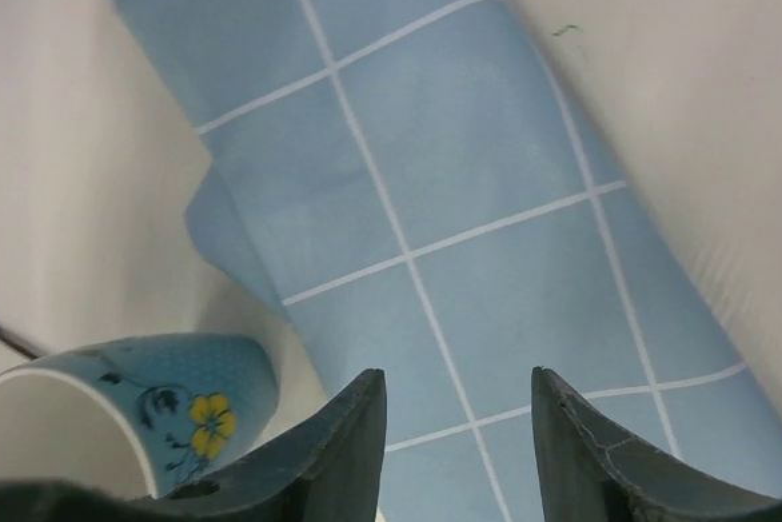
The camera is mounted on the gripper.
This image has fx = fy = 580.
| the blue flowered mug left-right offset | left: 110 mm |
| the blue flowered mug z distance from camera | 188 mm |
